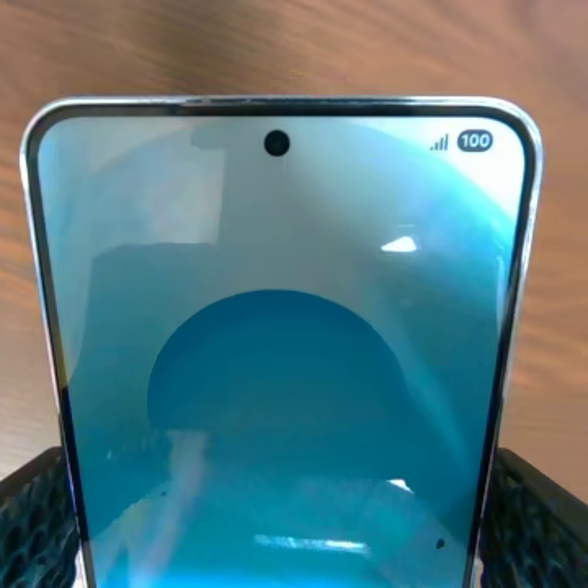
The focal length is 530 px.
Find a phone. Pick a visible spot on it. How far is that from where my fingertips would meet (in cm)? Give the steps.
Where the fingertips would meet: pixel (266, 482), depth ≈ 9.5 cm
Phone: pixel (280, 237), depth ≈ 7.4 cm
Ahead = object depth - fingertip depth = 7.4 - 9.5 = -2.1 cm
Right of the fingertips ≈ 0.2 cm
Down from the fingertips ≈ -4.2 cm
Total distance = √(ahead² + right² + down²) = √((-2.1)² + 0.2² + (-4.2)²) = 4.7 cm
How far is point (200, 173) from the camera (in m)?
0.072
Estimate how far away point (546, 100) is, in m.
0.349
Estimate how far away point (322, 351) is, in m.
0.079
